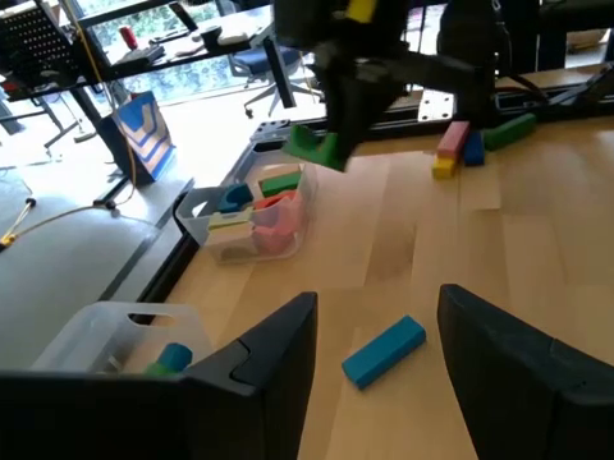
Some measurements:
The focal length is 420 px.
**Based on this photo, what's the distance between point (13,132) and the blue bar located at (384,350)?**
about 15.5ft

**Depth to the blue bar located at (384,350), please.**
about 1.1ft

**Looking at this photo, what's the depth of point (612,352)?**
about 1.0ft

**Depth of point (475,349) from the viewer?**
about 0.3ft

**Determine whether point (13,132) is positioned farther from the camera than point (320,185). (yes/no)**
yes

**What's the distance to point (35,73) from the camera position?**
about 7.0ft

